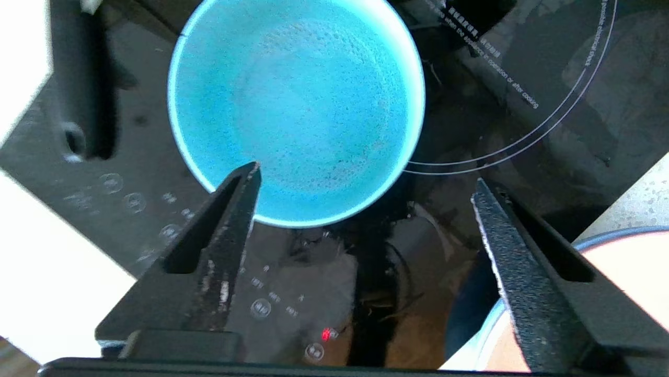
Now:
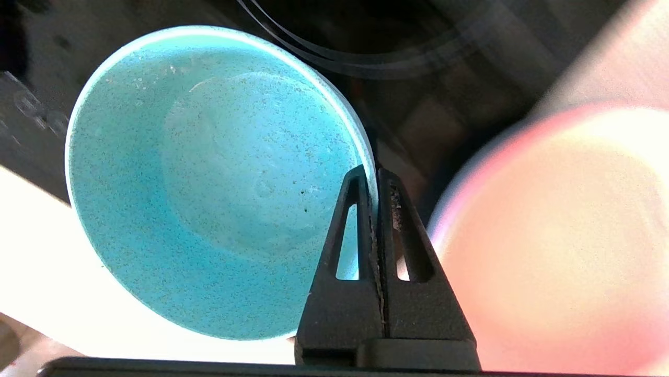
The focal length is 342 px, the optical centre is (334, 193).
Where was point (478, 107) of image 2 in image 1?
[540, 216]
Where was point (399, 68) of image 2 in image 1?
[461, 174]
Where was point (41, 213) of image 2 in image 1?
[103, 281]
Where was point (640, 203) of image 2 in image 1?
out of view
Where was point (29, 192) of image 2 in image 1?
[96, 261]
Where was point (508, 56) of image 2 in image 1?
[574, 169]
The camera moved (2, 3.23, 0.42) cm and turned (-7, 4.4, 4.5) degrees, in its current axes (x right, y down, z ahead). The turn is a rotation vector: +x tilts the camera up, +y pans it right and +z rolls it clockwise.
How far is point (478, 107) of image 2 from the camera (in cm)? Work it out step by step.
Match in image 1: (540, 216)
Lens distortion: small
Corrected for the turn = (540, 216) rotated by (7, -4.4, -4.5) degrees = (506, 159)
Shift in y = 159 - 107 = 52 px
Pixels from centre = 159 - 193 = -34 px
Depth = (focal length * move down - pixels from centre * move ahead) / shift = (342 * 3.23 - (-34) * 0.42) / 52 = (1104.66 - (-14.28)) / 52 = 1118.94 / 52 = 21.5 cm
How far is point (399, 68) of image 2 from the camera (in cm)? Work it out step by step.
Match in image 1: (461, 174)
Lens distortion: small
Corrected for the turn = (461, 174) rotated by (7, -4.4, -4.5) degrees = (430, 124)
Shift in y = 124 - 68 = 56 px
Pixels from centre = 124 - 193 = -69 px
Depth = (focal length * move down - pixels from centre * move ahead) / shift = (342 * 3.23 - (-69) * 0.42) / 56 = (1104.66 - (-28.98)) / 56 = 1133.64 / 56 = 20.2 cm
